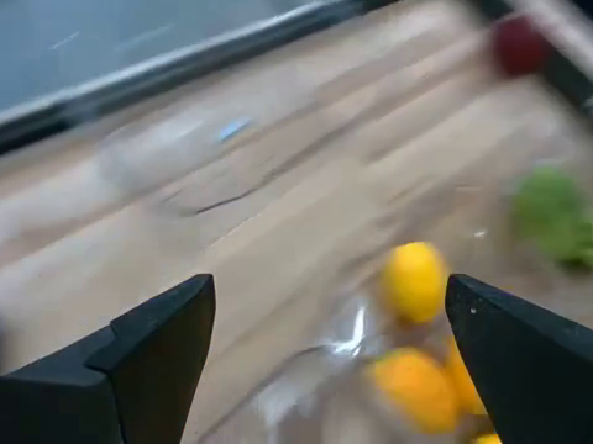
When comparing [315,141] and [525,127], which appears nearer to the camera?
[315,141]

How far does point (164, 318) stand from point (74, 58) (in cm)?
41.8

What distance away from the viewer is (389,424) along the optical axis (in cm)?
33.2

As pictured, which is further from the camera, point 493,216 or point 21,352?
point 493,216

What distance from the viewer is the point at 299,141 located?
1.407ft

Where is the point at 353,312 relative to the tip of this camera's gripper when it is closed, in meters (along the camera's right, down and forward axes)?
(0.042, 0.063, 0.256)

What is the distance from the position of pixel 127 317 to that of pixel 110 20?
458 millimetres

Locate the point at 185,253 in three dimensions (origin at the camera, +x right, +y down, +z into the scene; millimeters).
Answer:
(-97, 28, 353)

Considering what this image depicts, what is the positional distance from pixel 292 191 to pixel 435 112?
0.23 metres

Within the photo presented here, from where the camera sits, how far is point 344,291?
371mm

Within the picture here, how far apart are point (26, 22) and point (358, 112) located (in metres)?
0.36

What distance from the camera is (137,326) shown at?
0.243 ft

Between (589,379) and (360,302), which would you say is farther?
(360,302)

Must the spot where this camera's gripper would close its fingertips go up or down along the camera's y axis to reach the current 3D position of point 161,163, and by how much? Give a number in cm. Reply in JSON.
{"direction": "up", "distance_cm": 7.6}

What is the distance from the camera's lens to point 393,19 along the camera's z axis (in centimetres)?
54.8

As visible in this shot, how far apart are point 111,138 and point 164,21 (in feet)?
0.54

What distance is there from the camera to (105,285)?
327mm

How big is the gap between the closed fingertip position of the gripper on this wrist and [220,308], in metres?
0.25

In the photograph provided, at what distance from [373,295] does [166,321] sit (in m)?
0.32

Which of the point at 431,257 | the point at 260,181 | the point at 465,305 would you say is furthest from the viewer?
the point at 260,181

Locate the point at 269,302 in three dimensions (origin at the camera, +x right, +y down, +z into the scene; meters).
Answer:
(-0.023, 0.071, 0.352)

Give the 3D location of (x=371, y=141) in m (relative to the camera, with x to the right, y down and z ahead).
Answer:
(0.084, -0.091, 0.452)

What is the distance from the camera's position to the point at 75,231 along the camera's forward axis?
33.8cm

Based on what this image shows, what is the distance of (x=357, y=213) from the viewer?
0.41 meters

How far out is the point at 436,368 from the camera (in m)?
0.31

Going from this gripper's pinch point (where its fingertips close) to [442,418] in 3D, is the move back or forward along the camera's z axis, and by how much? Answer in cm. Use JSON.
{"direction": "forward", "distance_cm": 18.2}

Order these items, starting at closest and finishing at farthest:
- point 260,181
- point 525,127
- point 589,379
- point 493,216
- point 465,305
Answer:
point 589,379 < point 465,305 < point 260,181 < point 493,216 < point 525,127
